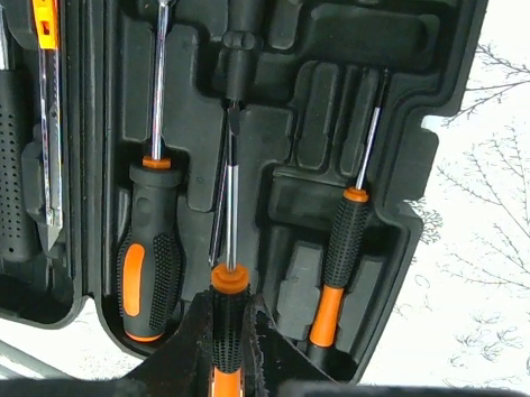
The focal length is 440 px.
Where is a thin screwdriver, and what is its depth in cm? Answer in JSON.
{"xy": [348, 227], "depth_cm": 19.0}
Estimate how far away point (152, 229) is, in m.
0.212
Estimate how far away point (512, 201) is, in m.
0.193
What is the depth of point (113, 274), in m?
0.230
